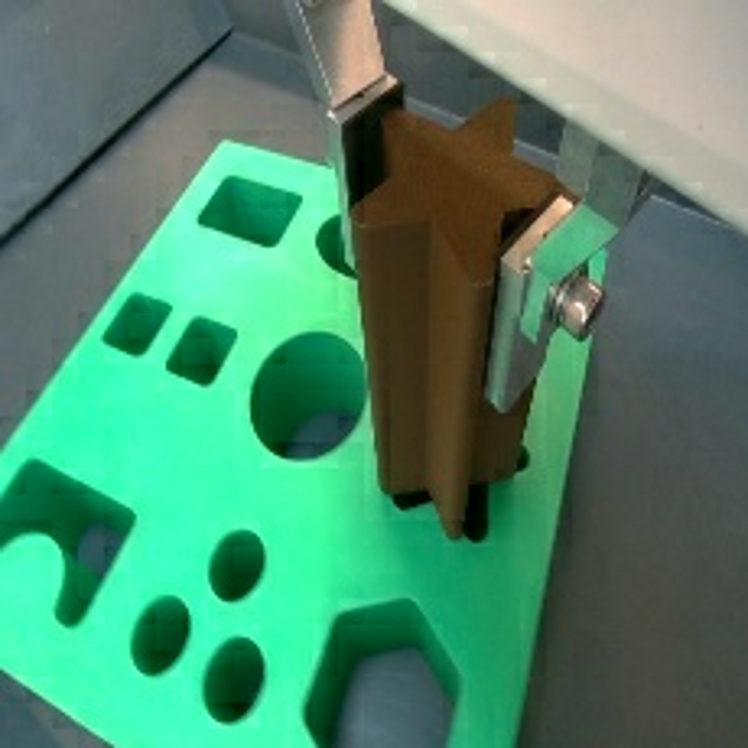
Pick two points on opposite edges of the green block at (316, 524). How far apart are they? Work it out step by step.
Physical size ~ 23.2 cm
Endpoints: (69, 355), (528, 669)
Size in the image = sqrt((528 - 69)**2 + (669 - 355)**2) = 556 px
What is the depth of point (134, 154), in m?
0.39
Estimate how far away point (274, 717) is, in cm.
17.0
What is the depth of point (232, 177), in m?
0.30
